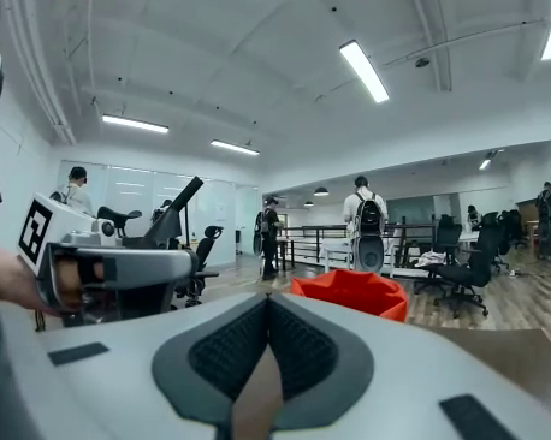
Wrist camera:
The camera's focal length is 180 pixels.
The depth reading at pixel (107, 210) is 87 centimetres.
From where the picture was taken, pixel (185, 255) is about 15 centimetres away.
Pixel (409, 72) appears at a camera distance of 208 centimetres.
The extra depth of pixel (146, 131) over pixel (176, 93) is 72 centimetres.
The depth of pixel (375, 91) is 190 centimetres.
